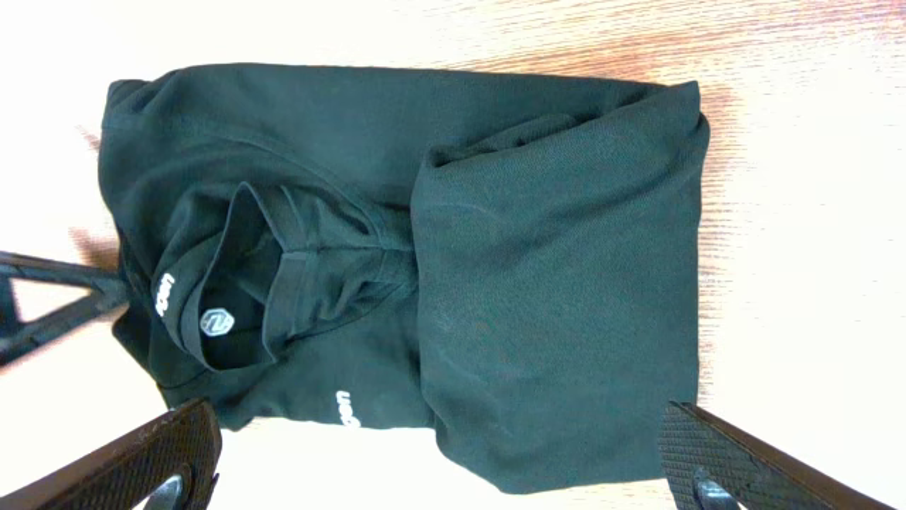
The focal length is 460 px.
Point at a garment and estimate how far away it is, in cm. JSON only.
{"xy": [429, 312], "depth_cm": 22.4}
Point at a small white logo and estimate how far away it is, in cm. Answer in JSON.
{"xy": [215, 323], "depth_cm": 26.5}
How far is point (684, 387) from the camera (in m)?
0.218
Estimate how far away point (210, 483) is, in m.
0.091
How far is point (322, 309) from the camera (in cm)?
24.9
